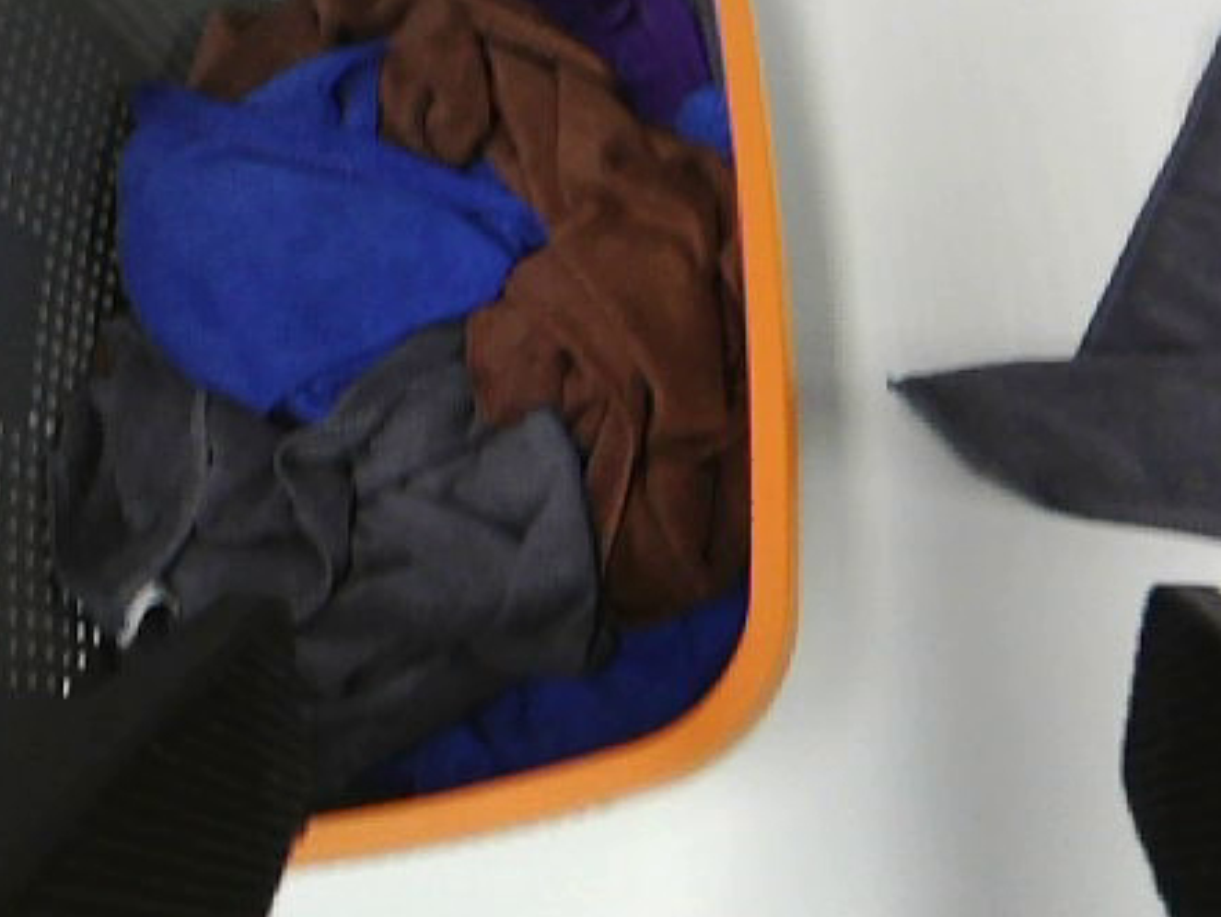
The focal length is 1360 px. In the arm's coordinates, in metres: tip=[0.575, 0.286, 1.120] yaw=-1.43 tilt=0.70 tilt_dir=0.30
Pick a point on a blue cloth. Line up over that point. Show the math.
Blue cloth: at (294, 244)
Where the gripper would land: (823, 764)
Offset right in the image ≈ -0.191 m
Offset up in the image ≈ 0.181 m
Image right, in the arm's axes = (cos(yaw), sin(yaw)) = (cos(-1.43), sin(-1.43)) = (0.140, -0.990)
Image up, in the arm's axes = (-sin(yaw), cos(yaw)) = (0.990, 0.140)
Move = offset right · image right + offset up · image up = -0.191 · (0.140, -0.990) + 0.181 · (0.990, 0.140) = (0.152, 0.214) m
Target = tip + move = (0.575, 0.286) + (0.152, 0.214) = (0.727, 0.500) m
Length of the move = √(0.152² + 0.214²) = 0.262 m
Lined up already (within 0.02 m)? 0.262 ≥ 0.02, so no
